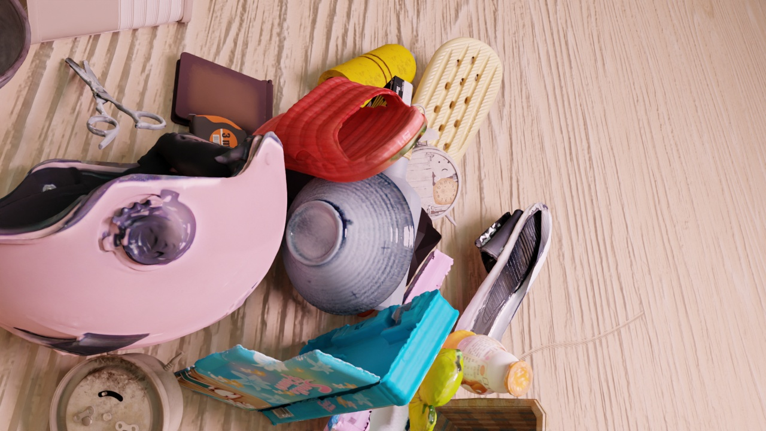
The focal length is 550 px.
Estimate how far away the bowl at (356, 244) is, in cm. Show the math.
Edges: (348, 182), (348, 315)
Actual size ≈ 11.4 cm
Apparent size = 315 − 182 = 133 px
Distance from the camera = focal length × actual size ÷ apparent size = 550 × 11.4 ÷ 133 = 47.1 cm
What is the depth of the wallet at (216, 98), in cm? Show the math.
Edges: (173, 88), (273, 102)
Actual size ≈ 11.7 cm
Apparent size = √((273 − 173)² + (102 − 88)²) = 101 px
Distance from the camera = focal length × actual size ÷ apparent size = 550 × 11.7 ÷ 101 = 63.7 cm
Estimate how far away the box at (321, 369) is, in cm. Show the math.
Edges: (186, 387), (456, 310)
Actual size ≈ 23.2 cm
Apparent size = √((456 − 186)² + (387 − 310)²) = 281 px
Distance from the camera = focal length × actual size ÷ apparent size = 550 × 23.2 ÷ 281 = 45.4 cm
